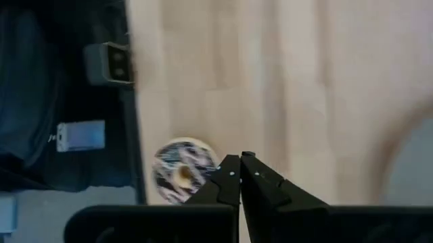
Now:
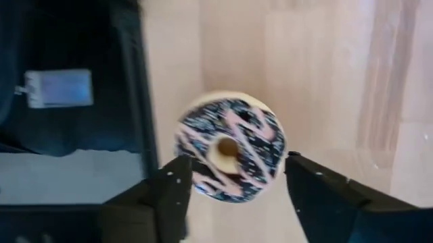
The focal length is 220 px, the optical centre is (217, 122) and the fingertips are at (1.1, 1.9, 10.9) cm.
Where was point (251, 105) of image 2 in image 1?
[195, 145]
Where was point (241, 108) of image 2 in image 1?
[189, 147]
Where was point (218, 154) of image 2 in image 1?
[177, 176]
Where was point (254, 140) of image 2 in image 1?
[197, 166]
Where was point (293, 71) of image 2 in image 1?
[223, 125]
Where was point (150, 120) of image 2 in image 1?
[140, 157]
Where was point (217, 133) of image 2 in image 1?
[177, 162]
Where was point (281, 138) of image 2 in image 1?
[212, 164]
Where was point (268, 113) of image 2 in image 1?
[205, 149]
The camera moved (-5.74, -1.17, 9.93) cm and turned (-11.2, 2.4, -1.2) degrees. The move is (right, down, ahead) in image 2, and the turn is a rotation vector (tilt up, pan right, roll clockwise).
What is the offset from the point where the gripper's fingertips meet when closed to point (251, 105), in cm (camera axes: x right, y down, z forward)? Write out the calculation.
In image 1: (195, 145)
Lens distortion: small
With the camera's turn undone = (195, 145) rotated by (11.2, -2.4, 1.2) degrees = (186, 101)
Disparity in x = 186 − 251 = -65 px
Pixels from centre = 186 − 217 = -31 px
Depth = (focal length × move right − pixels from centre × move ahead) / disparity = (220 × (-5.74) − (-31) × 9.93) / (-65) = (-1262.8 − (-307.83)) / (-65) = -954.97 / (-65) = 14.7 cm
Right of the camera = (x − centre x) × depth / focal length = (251 − 217) × 14.7 / 220 = 2.3 cm
Down from the camera = (y − centre y) × depth / focal length = (105 − 122) × 14.7 / 220 = -1.1 cm
From the fingertips = (right, down, depth) − fingertips = (2.3, -1.1, 14.7) − (1.1, 1.9, 10.9) = (1.2, -3.0, 3.8) cm
Between the fingers? no
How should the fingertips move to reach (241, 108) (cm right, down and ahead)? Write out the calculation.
In image 1: (189, 147)
Lens distortion: small
With the camera's turn undone = (189, 147) rotated by (11.2, -2.4, 1.2) degrees = (180, 103)
Disparity in x = 180 − 241 = -61 px
Pixels from centre = 180 − 217 = -37 px
Depth = (focal length × move right − pixels from centre × move ahead) / disparity = (220 × (-5.74) − (-37) × 9.93) / (-61) = (-1262.8 − (-367.41)) / (-61) = -895.39 / (-61) = 14.7 cm
Right of the camera = (x − centre x) × depth / focal length = (241 − 217) × 14.7 / 220 = 1.6 cm
Down from the camera = (y − centre y) × depth / focal length = (108 − 122) × 14.7 / 220 = -0.9 cm
From the fingertips = (right, down, depth) − fingertips = (1.6, -0.9, 14.7) − (1.1, 1.9, 10.9) = (0.5, -2.8, 3.8) cm
Between the fingers? no
